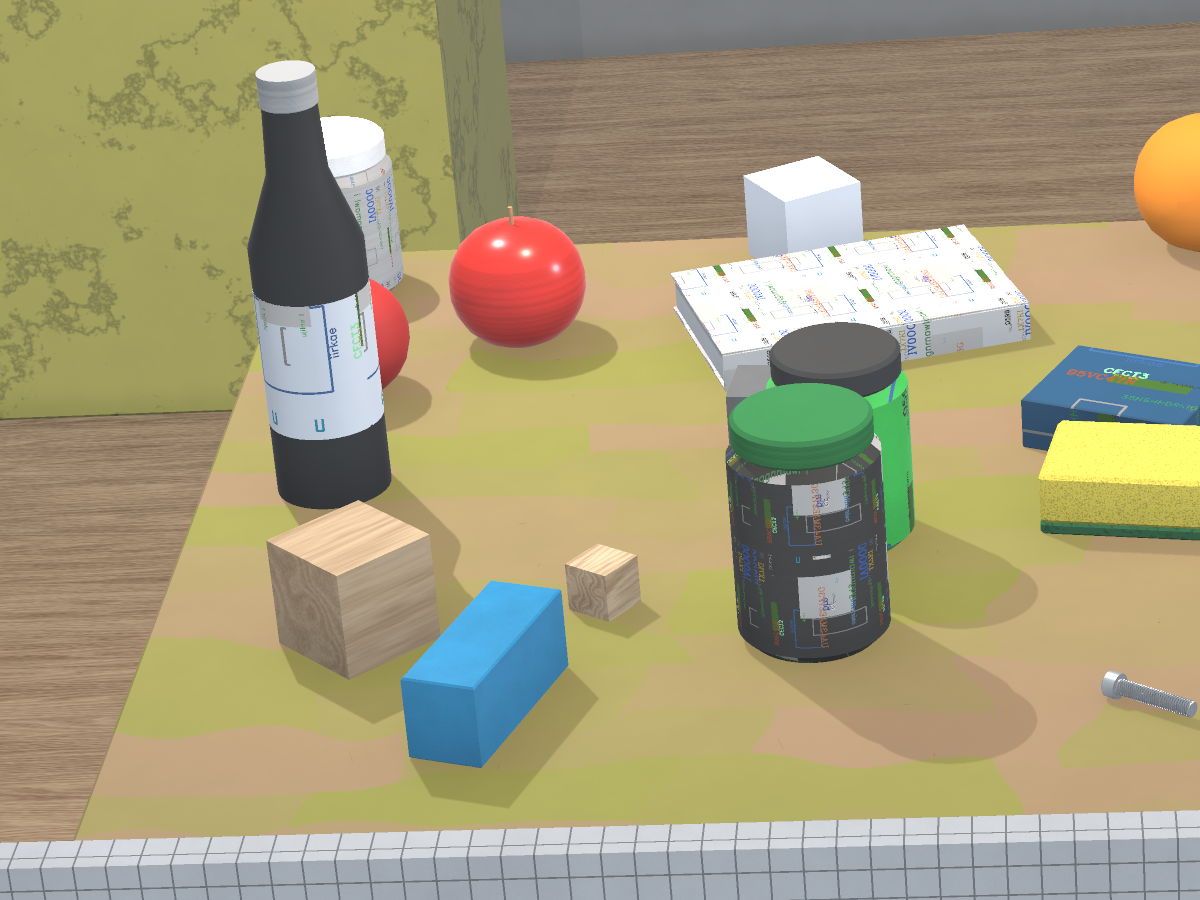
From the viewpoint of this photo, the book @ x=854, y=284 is 2.3 m away.
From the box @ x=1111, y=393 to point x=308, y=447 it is 0.4 m.
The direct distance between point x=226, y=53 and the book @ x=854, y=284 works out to 2.0 m.
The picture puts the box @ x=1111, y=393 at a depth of 2.1 m.
